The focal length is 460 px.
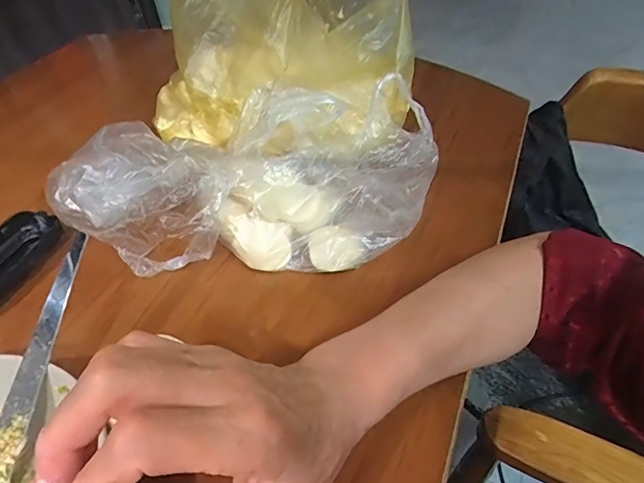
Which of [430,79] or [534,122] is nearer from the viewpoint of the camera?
[430,79]

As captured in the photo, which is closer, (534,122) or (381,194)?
(381,194)

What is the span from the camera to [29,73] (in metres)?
1.11

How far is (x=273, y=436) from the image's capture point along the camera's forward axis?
0.18m

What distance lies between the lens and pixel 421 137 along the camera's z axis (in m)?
0.46

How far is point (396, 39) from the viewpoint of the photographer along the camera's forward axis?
441 millimetres

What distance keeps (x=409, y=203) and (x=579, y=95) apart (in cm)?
62.0

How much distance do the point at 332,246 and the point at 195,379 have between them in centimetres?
21.1

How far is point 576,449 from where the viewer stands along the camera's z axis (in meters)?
0.44

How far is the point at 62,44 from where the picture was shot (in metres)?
1.17

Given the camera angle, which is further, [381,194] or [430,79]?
[430,79]

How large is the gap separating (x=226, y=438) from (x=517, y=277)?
9.44 inches

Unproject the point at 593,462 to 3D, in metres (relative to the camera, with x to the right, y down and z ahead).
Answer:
(0.256, 0.208, 0.430)

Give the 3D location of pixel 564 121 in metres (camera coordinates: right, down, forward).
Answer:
(0.446, -0.220, 0.836)

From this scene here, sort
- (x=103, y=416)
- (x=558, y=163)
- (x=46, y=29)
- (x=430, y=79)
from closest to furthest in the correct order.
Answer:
(x=103, y=416) → (x=430, y=79) → (x=558, y=163) → (x=46, y=29)

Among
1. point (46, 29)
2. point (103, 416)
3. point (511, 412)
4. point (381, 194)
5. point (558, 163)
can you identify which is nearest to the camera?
point (103, 416)

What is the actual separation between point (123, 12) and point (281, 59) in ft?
3.47

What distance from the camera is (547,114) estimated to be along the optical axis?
32.88 inches

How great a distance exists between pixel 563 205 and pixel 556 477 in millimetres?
503

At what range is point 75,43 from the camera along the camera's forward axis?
120.2 centimetres

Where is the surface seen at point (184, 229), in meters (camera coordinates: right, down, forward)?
(-0.110, -0.010, 0.363)

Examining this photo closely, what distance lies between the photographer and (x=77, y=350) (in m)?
0.35

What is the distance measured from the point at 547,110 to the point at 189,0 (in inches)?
26.34
